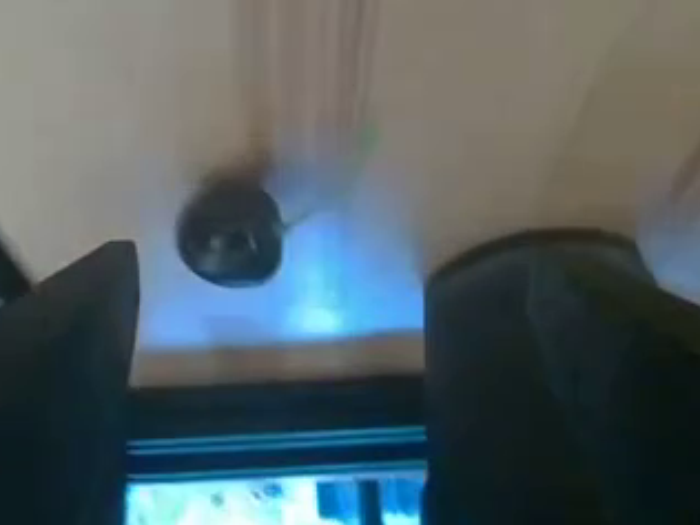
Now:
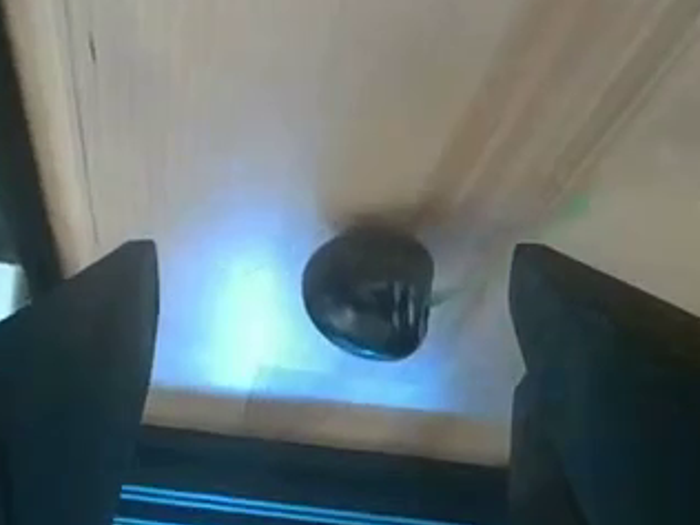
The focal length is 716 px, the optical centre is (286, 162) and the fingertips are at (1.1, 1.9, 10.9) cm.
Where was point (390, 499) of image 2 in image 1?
[364, 414]
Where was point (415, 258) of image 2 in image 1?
[257, 199]
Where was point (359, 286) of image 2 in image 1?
[217, 231]
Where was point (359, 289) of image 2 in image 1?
[218, 233]
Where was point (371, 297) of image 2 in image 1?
[227, 238]
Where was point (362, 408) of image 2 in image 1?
[307, 342]
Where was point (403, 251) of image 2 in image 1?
[247, 196]
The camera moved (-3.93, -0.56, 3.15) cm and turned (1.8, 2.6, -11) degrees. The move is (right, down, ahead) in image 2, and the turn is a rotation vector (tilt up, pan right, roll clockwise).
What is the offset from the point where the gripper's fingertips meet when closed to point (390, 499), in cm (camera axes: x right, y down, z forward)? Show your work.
In image 1: (364, 414)
Lens distortion: small
Without the rotation = (364, 414) rotated by (-1.8, -2.6, 11) degrees = (280, 446)
Disparity in x = 280 − 390 = -110 px
Pixels from centre = 280 − 286 = -6 px
Depth = (focal length × move right − pixels from centre × move ahead) ÷ disparity = (716 × (-3.93) − (-6) × 3.15) ÷ (-110) = (-2813.88 − (-18.9)) ÷ (-110) = -2794.98 ÷ (-110) = 25.4 cm
Right of the camera = (x − centre x) × depth ÷ focal length = (390 − 286) × 25.4 ÷ 716 = 3.7 cm
Down from the camera = (y − centre y) × depth ÷ focal length = (499 − 162) × 25.4 ÷ 716 = 12.0 cm
Offset = (right, down, depth) − fingertips = (3.7, 12.0, 25.4) − (1.1, 1.9, 10.9) = (2.6, 10.1, 14.5) cm
Between the fingers? no
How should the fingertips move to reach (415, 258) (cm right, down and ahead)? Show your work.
In image 1: (257, 199)
Lens distortion: small
Without the rotation = (257, 199) rotated by (-1.8, -2.6, 11) degrees = (216, 212)
Disparity in x = 216 − 415 = -199 px
Pixels from centre = 216 − 286 = -70 px
Depth = (focal length × move right − pixels from centre × move ahead) ÷ disparity = (716 × (-3.93) − (-70) × 3.15) ÷ (-199) = (-2813.88 − (-220.5)) ÷ (-199) = -2593.38 ÷ (-199) = 13.0 cm
Right of the camera = (x − centre x) × depth ÷ focal length = (415 − 286) × 13.0 ÷ 716 = 2.3 cm
Down from the camera = (y − centre y) × depth ÷ focal length = (258 − 162) × 13.0 ÷ 716 = 1.7 cm
Offset = (right, down, depth) − fingertips = (2.3, 1.7, 13.0) − (1.1, 1.9, 10.9) = (1.2, -0.2, 2.1) cm
Between the fingers? no
